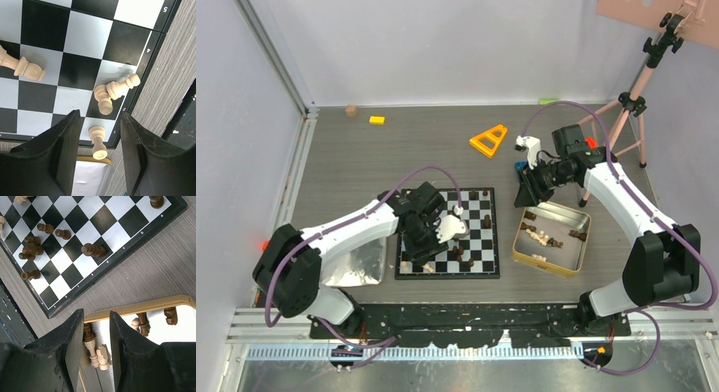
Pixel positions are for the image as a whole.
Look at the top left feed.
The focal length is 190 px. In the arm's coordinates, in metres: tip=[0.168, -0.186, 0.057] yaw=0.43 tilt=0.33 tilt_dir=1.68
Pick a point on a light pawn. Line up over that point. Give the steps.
Light pawn: pixel (97, 141)
Where the gripper would land: (97, 105)
Error right in the picture ≈ 0.000 m
Error up in the picture ≈ -0.044 m
Picture right, in the arm's axes = (cos(yaw), sin(yaw)) = (cos(0.43), sin(0.43)) = (0.909, 0.417)
Picture up, in the arm's axes = (-sin(yaw), cos(yaw)) = (-0.417, 0.909)
Move = error right × picture right + error up × picture up = 0.000 × (0.909, 0.417) + (-0.044) × (-0.417, 0.909) = (0.018, -0.040) m
Goal = tip + move = (0.168, -0.186) + (0.018, -0.040) = (0.186, -0.226) m
Distance to move = √(0.018² + (-0.040)²) = 0.044 m
Lined up already (within 0.02 m)? 0.044 ≥ 0.02, so no
